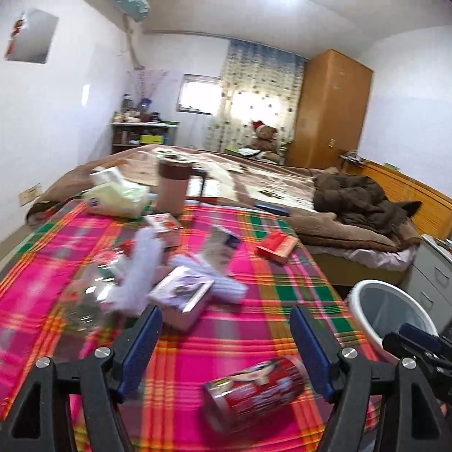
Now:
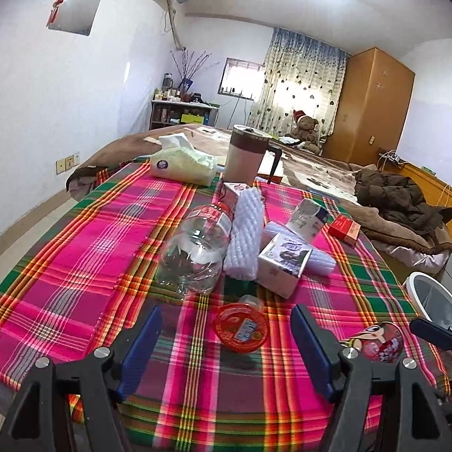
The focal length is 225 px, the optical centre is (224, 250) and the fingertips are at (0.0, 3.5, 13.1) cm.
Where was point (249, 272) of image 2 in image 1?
[136, 312]
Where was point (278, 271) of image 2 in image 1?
[165, 308]
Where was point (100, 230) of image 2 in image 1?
[34, 274]
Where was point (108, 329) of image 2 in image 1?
[31, 361]
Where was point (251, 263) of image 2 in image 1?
[136, 303]
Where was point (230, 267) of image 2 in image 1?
[119, 308]
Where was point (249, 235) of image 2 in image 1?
[137, 276]
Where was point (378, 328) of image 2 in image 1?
[265, 367]
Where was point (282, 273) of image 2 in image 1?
[169, 310]
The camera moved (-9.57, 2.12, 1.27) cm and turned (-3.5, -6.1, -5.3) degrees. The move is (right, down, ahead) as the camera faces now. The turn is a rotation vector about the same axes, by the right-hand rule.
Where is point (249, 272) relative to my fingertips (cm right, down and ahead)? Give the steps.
In image 1: (136, 312)
Lens distortion: too large to triangulate
Depth: about 20.9 cm
Right of the camera = (x - centre x) * depth / focal length = (249 - 224) * 20.9 / 225 = 2.3 cm
Down from the camera = (y - centre y) * depth / focal length = (272 - 250) * 20.9 / 225 = 2.0 cm
Offset = (right, down, depth) - fingertips = (2.3, 2.0, 20.9) - (0.0, 3.5, 13.1) = (2.3, -1.5, 7.8) cm
Between the fingers? no
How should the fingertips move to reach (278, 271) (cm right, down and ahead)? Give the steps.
In image 1: (165, 308)
Lens distortion: small
With the camera's turn undone = (165, 308) rotated by (3.5, 6.1, 5.3) degrees = (186, 288)
Disparity in x = 186 - 278 = -92 px
Pixels from centre = 186 - 224 = -38 px
Depth = (focal length * move right - pixels from centre * move ahead) / disparity = (225 * (-9.57) - (-38) * 1.27) / (-92) = (-2153.25 - (-48.26)) / (-92) = -2104.99 / (-92) = 22.9 cm
Right of the camera = (x - centre x) * depth / focal length = (278 - 224) * 22.9 / 225 = 5.5 cm
Down from the camera = (y - centre y) * depth / focal length = (271 - 250) * 22.9 / 225 = 2.1 cm
Offset = (right, down, depth) - fingertips = (5.5, 2.1, 22.9) - (0.0, 3.5, 13.1) = (5.5, -1.4, 9.8) cm
Between the fingers? no
